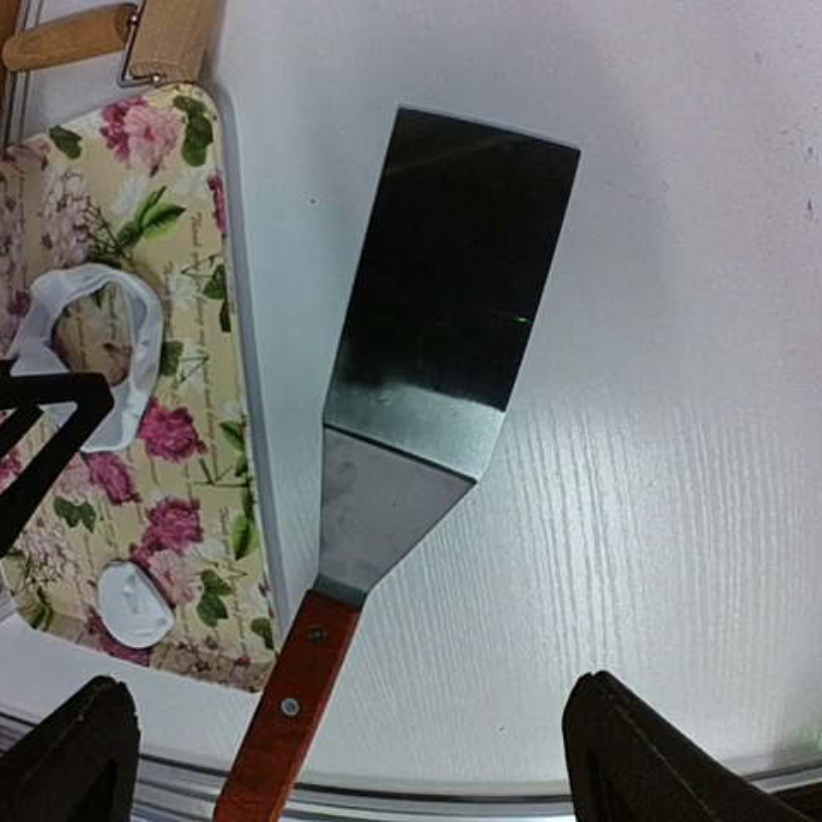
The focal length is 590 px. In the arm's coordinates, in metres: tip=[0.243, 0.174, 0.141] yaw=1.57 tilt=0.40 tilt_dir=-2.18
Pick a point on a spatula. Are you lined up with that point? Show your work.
Spatula: pixel (454, 309)
Where the gripper would land: (483, 460)
Gap right in the picture ≈ -0.014 m
Gap up in the picture ≈ 0.058 m
Picture right, in the arm's axes = (cos(yaw), sin(yaw)) = (cos(1.57), sin(1.57)) = (0.001, 1.000)
Picture up, in the arm's axes = (-sin(yaw), cos(yaw)) = (-1.000, 0.001)
Move = gap right × picture right + gap up × picture up = -0.014 × (0.001, 1.000) + 0.058 × (-1.000, 0.001) = (-0.058, -0.014) m
Target = tip + move = (0.243, 0.174) + (-0.058, -0.014) = (0.185, 0.160) m
Length of the move = √((-0.058)² + (-0.014)²) = 0.060 m
Lined up (within 0.02 m)? 0.060 ≥ 0.02, so no
